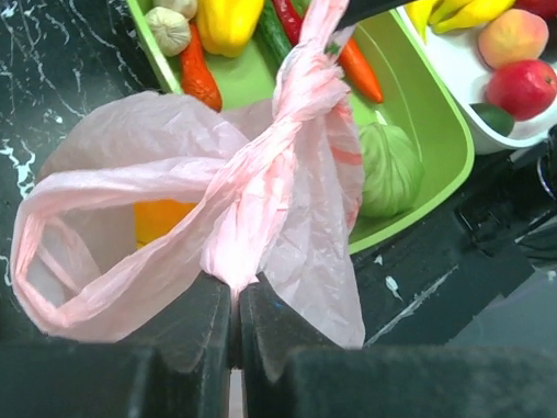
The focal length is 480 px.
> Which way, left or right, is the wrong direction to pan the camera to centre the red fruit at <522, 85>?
left
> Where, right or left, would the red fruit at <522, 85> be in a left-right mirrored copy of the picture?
left
